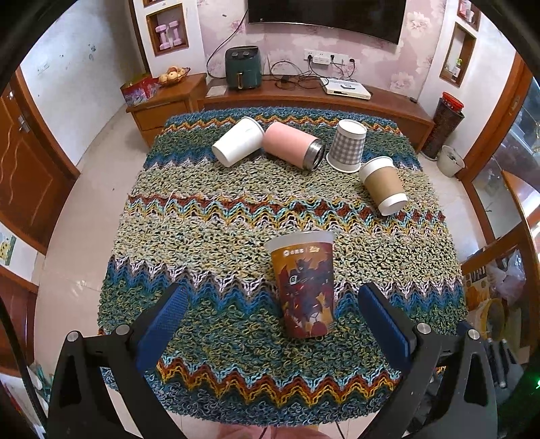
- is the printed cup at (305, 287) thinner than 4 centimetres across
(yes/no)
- no
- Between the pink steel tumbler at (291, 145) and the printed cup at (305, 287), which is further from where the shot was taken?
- the pink steel tumbler
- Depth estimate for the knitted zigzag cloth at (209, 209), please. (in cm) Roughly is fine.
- 32 centimetres
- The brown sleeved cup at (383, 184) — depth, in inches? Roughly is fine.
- 11 inches
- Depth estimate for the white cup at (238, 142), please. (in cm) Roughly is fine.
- 34 centimetres
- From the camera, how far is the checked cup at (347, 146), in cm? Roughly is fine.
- 32 centimetres
